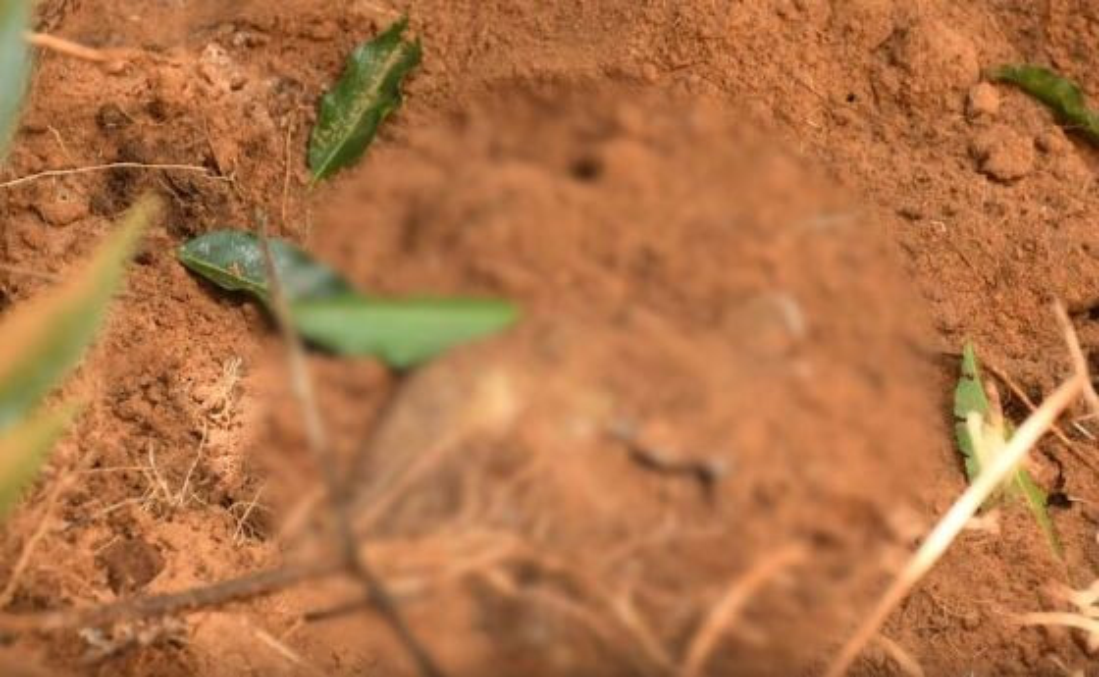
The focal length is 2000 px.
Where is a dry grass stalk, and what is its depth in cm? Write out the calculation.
Position in the image: (970, 501)
Endpoints: (833, 674), (1084, 360)
Size in the image = sqrt((1084 - 833)^2 + (674 - 360)^2) = 402 px
Real size: about 9.7 cm
Depth = focal length * real size / size in the image = 2000 * 9.7 / 402 = 48.3 cm
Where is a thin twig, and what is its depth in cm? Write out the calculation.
Position in the image: (75, 48)
Endpoints: (24, 38), (128, 57)
Size in the image = sqrt((128 - 24)^2 + (57 - 38)^2) = 106 px
Real size: about 3.0 cm
Depth = focal length * real size / size in the image = 2000 * 3.0 / 106 = 56.6 cm
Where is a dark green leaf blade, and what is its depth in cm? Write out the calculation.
Position in the image: (399, 326)
Endpoints: (297, 326), (517, 316)
Size in the image = sqrt((517 - 297)^2 + (326 - 316)^2) = 220 px
Real size: about 4.4 cm
Depth = focal length * real size / size in the image = 2000 * 4.4 / 220 = 40.0 cm
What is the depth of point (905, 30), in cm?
66.0
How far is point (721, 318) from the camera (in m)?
0.406
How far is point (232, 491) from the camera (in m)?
0.577
